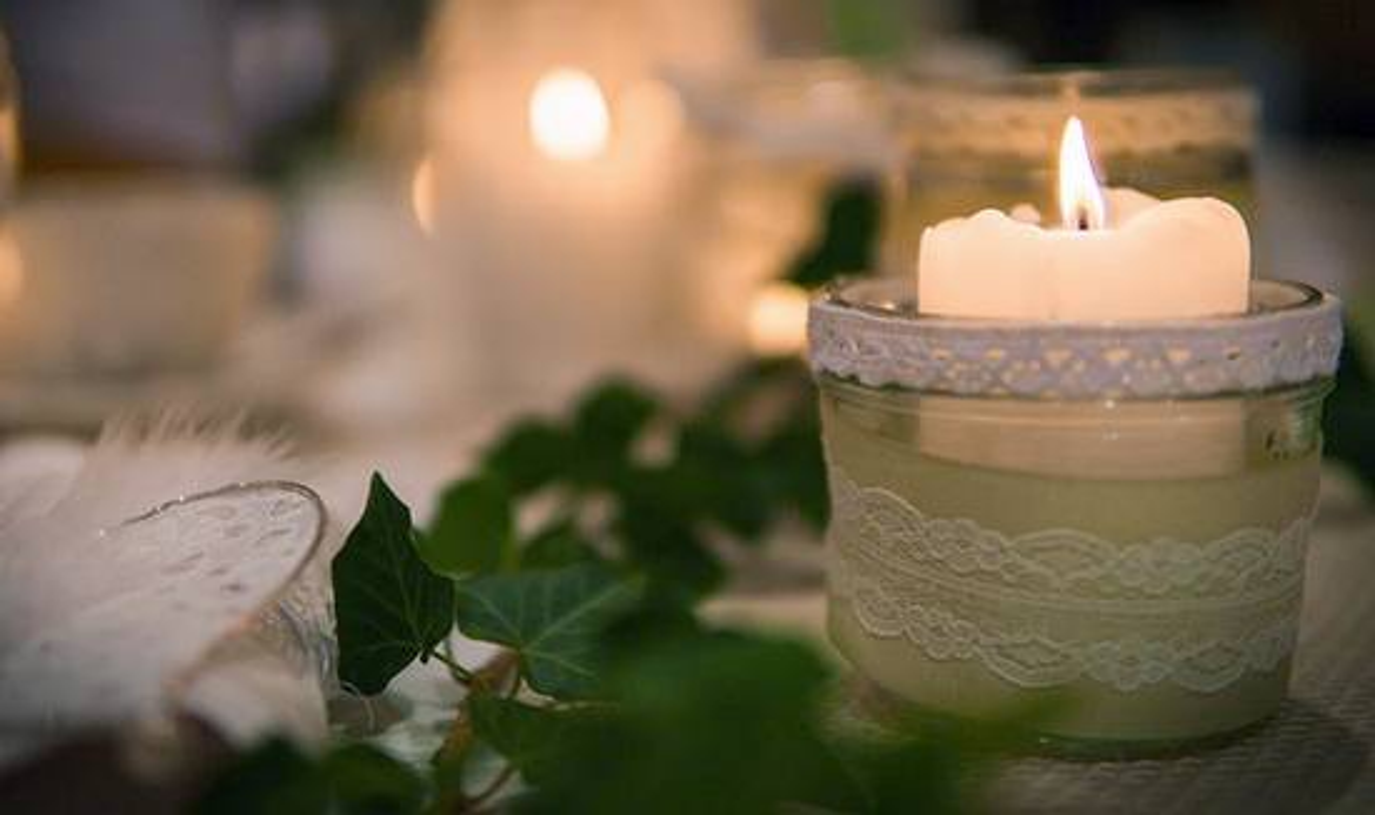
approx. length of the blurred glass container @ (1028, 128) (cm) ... 8.1
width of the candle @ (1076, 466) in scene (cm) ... 8.3
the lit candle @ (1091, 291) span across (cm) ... 5.6
